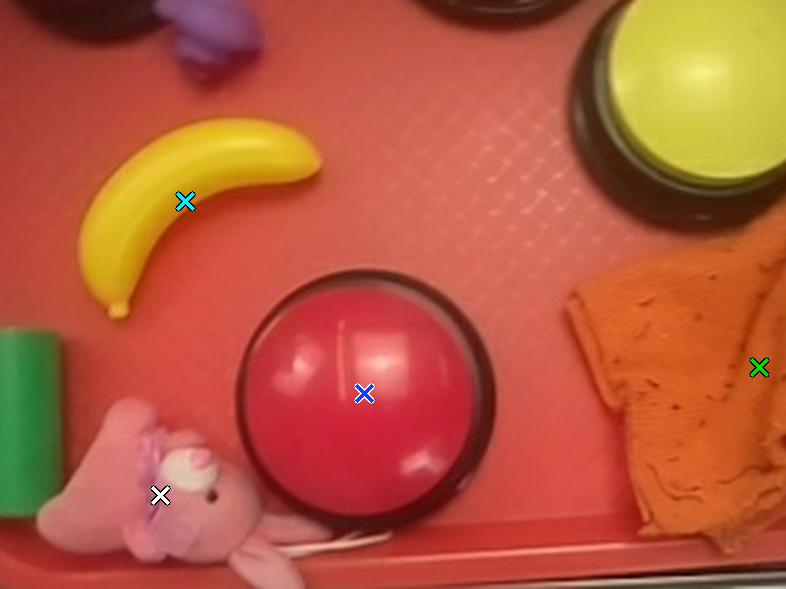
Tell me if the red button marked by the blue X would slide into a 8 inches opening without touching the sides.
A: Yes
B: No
A
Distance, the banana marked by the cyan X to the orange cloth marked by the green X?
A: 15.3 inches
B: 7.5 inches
B
